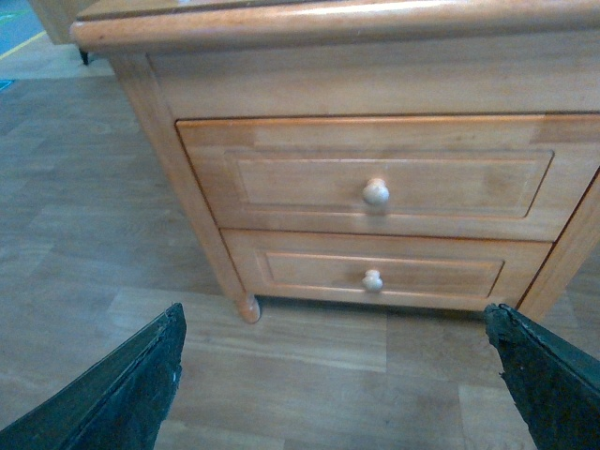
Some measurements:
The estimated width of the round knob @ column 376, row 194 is 2.4cm.
